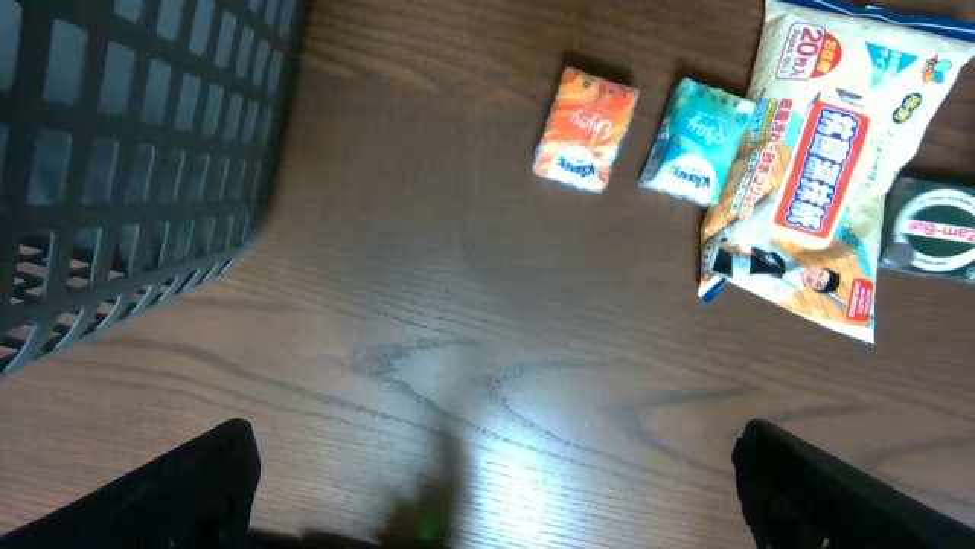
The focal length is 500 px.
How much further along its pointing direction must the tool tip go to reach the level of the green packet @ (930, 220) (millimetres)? 249 mm forward.
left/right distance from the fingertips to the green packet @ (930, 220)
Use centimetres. Close to 30.1 cm right.
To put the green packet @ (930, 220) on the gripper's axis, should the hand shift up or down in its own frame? Go down.
